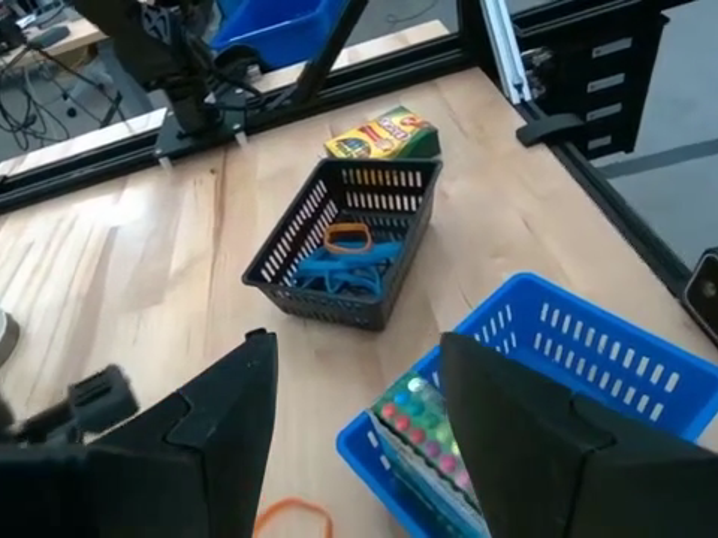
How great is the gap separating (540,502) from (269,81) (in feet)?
2.368

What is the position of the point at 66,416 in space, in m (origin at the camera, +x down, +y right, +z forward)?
(0.086, -0.170, 0.266)

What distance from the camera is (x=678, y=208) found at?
146.6 cm

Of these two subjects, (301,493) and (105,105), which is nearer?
(301,493)

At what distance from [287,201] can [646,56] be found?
1.586 ft

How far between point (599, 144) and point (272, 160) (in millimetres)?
455

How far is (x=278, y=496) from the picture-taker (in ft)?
0.951

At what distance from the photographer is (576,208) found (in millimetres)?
406

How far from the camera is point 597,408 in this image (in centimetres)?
7.1

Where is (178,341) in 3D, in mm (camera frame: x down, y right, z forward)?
(61, -153, 398)

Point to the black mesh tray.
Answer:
(350, 245)

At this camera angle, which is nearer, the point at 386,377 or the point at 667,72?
the point at 386,377

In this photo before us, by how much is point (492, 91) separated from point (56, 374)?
53.4cm

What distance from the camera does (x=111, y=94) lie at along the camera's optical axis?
3.053 m

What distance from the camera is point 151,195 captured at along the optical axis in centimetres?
57.7

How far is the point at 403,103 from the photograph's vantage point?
58.8cm

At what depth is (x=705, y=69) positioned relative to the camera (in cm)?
191.1

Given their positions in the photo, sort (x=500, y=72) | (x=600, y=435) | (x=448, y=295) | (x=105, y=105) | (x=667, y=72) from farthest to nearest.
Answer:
(x=105, y=105), (x=667, y=72), (x=500, y=72), (x=448, y=295), (x=600, y=435)
